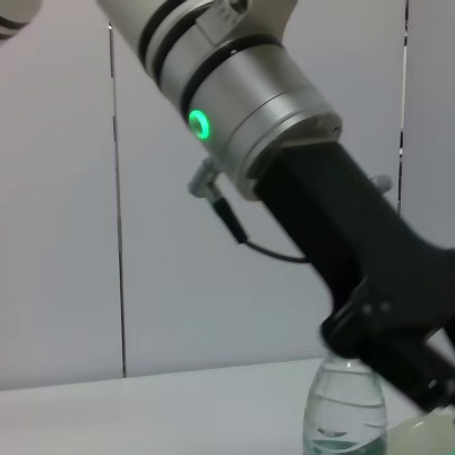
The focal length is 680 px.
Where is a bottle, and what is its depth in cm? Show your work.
Position in the image: (345, 415)
Edge pixels: (303, 449), (386, 450)
Size in the image = √((386 − 303)² + (450 − 449)²) = 83 px
True size ≈ 5.7 cm
Depth = focal length × true size / size in the image = 680 × 5.7 / 83 = 46.7 cm
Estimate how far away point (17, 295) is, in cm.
85.6
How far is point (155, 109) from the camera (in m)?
0.872
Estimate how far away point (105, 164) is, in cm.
86.4
